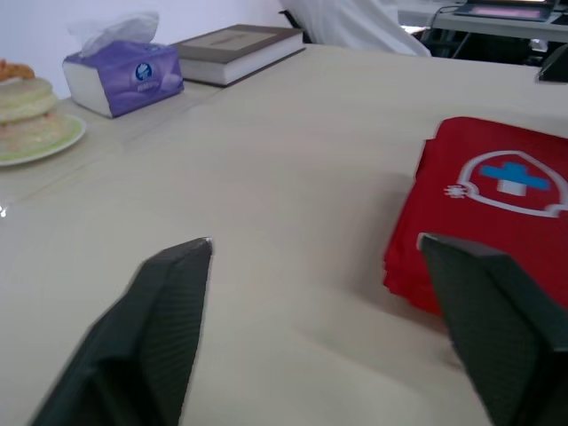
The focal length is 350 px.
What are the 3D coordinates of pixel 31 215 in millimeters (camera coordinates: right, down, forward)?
(-196, -1, 264)

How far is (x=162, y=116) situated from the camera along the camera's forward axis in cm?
42.1

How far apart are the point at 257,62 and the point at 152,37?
0.171 m

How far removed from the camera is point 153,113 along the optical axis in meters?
0.429

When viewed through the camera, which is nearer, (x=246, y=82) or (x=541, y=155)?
(x=541, y=155)

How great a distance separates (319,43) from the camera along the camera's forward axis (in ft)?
3.142

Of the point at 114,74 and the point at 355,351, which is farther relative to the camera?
the point at 114,74

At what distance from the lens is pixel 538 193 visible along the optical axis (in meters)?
0.187

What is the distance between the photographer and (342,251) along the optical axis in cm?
22.7

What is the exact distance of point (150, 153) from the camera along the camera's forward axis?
1.130 ft

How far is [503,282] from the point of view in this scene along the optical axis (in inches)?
2.67

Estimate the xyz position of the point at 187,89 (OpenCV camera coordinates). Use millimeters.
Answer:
(-143, -185, 504)

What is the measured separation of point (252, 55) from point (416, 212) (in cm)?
45.0

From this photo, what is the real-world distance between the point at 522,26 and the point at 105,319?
4.504ft

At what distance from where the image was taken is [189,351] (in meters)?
0.078

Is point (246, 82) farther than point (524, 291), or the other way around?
point (246, 82)

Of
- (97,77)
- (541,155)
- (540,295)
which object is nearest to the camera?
(540,295)

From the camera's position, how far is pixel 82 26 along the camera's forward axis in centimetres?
39.4

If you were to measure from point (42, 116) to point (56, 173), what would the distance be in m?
0.066

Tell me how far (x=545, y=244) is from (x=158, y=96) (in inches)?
17.78

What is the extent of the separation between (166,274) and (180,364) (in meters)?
0.019

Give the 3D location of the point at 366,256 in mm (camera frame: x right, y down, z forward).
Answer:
(52, 27, 224)

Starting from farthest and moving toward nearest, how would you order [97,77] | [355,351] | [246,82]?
[246,82] → [97,77] → [355,351]
